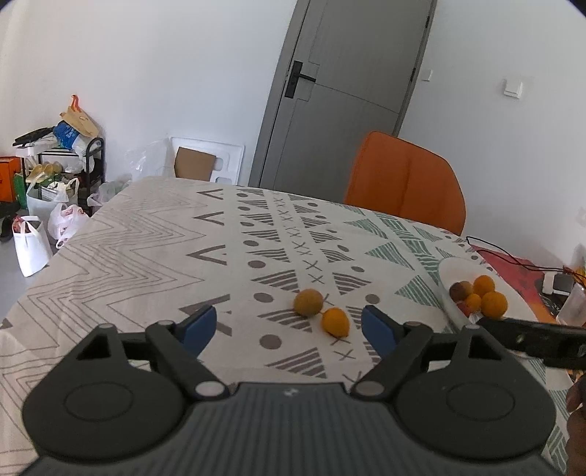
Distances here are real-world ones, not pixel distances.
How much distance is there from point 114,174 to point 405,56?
2.048 m

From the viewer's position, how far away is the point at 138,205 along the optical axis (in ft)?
1.090

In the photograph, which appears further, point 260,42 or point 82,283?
point 260,42

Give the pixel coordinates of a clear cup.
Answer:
(575, 306)

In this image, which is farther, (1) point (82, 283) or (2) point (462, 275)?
(2) point (462, 275)

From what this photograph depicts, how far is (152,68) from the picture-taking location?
1182mm

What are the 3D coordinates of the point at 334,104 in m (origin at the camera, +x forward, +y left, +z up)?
(1.488, -0.262, 0.856)

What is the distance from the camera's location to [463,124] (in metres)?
1.079

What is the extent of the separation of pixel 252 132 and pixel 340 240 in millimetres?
1344

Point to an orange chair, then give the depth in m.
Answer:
[405, 179], 0.809 m

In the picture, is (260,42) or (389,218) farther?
(260,42)

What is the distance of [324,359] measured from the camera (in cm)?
20.9

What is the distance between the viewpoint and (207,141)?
1490mm

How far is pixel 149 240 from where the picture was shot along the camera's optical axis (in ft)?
0.904

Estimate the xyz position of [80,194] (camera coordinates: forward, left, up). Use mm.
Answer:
(1232, 1243, 295)

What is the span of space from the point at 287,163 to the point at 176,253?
1471 millimetres

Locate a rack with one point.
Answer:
(55, 176)

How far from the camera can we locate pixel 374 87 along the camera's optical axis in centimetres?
145.5

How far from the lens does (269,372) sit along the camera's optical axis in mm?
186
